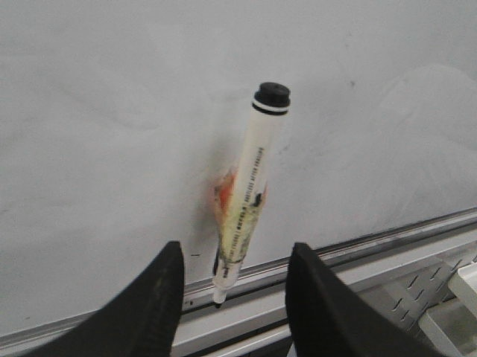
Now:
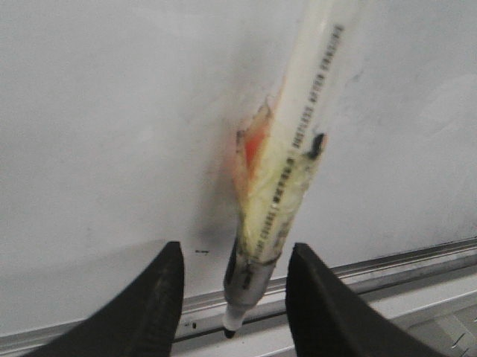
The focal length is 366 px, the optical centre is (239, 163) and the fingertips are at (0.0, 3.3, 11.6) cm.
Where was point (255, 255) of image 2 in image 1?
[229, 258]
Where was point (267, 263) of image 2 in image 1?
[237, 262]
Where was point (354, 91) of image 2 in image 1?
[285, 155]
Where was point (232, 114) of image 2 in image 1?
[212, 177]
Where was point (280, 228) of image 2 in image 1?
[242, 242]
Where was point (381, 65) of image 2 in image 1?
[300, 140]
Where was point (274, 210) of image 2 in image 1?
[238, 233]
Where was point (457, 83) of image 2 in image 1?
[352, 141]
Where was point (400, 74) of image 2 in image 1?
[314, 142]
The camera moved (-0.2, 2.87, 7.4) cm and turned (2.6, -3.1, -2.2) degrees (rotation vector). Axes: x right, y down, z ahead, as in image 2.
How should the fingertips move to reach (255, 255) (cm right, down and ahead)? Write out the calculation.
Match in image 1: (229, 258)
Lens distortion: small
With the camera's turn undone = (229, 258) rotated by (-2.6, 3.1, 2.2) degrees = (245, 276)
Disparity in y = 276 − 255 = 21 px
Pixels from centre = 276 − 163 = 113 px
Depth = (focal length × move down − pixels from centre × move ahead) / disparity = (366 × 2.87 − 113 × 7.4) / 21 = (1050.42 − 836.2) / 21 = 214.22 / 21 = 10.2 cm
Right of the camera = (x − centre x) × depth / focal length = (255 − 239) × 10.2 / 366 = 0.4 cm
Down from the camera = (y − centre y) × depth / focal length = (255 − 163) × 10.2 / 366 = 2.6 cm
Offset = (right, down, depth) − fingertips = (0.4, 2.6, 10.2) − (0.0, 3.3, 11.6) = (0.4, -0.7, -1.4) cm
Would closing now pinch that exact spot? maybe
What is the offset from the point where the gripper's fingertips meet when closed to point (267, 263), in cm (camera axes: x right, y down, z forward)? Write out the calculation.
Match in image 1: (237, 262)
Lens distortion: small
With the camera's turn undone = (237, 262) rotated by (-2.6, 3.1, 2.2) degrees = (253, 280)
Disparity in y = 280 − 263 = 17 px
Pixels from centre = 280 − 163 = 117 px
Depth = (focal length × move down − pixels from centre × move ahead) / disparity = (366 × 2.87 − 117 × 7.4) / 17 = (1050.42 − 865.8) / 17 = 184.62 / 17 = 10.9 cm
Right of the camera = (x − centre x) × depth / focal length = (267 − 239) × 10.9 / 366 = 0.8 cm
Down from the camera = (y − centre y) × depth / focal length = (263 − 163) × 10.9 / 366 = 3.0 cm
Offset = (right, down, depth) − fingertips = (0.8, 3.0, 10.9) − (0.0, 3.3, 11.6) = (0.8, -0.3, -0.7) cm
Would closing now pinch that exact spot? yes
